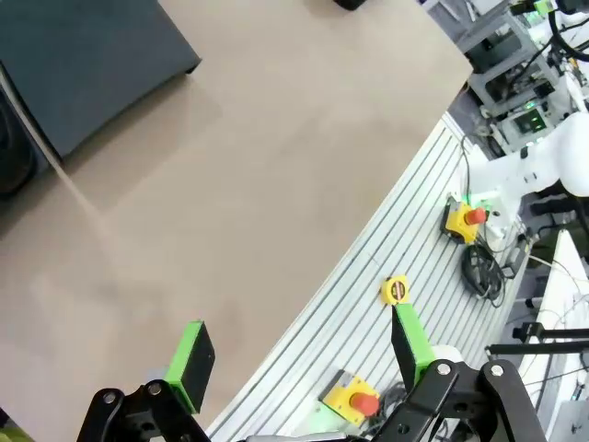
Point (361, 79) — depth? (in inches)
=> 22.5 in.
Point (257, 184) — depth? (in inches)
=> 17.7 in.
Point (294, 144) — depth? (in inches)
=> 19.1 in.
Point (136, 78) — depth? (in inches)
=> 13.3 in.
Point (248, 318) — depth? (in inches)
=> 16.2 in.
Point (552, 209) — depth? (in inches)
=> 86.7 in.
